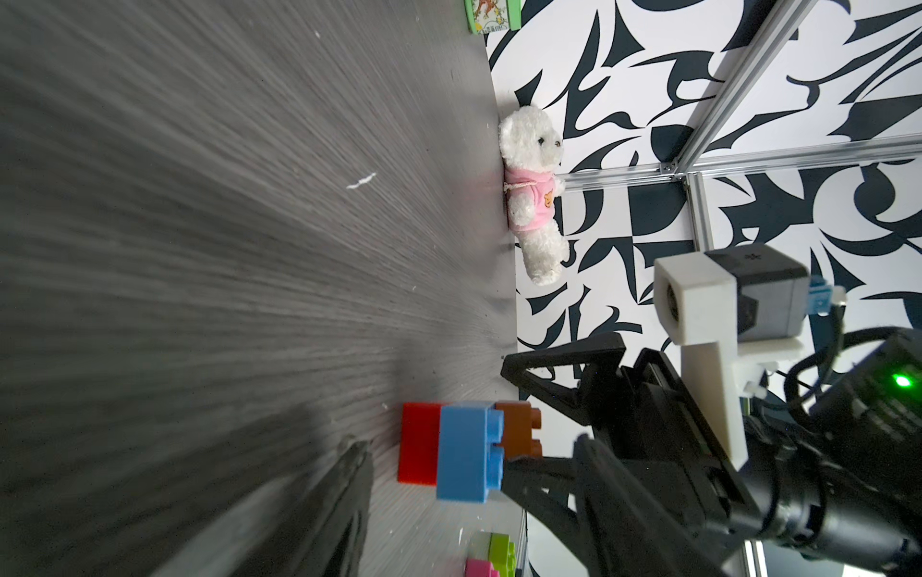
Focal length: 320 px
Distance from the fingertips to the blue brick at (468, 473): 3.4 cm.
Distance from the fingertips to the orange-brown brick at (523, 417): 7.6 cm.
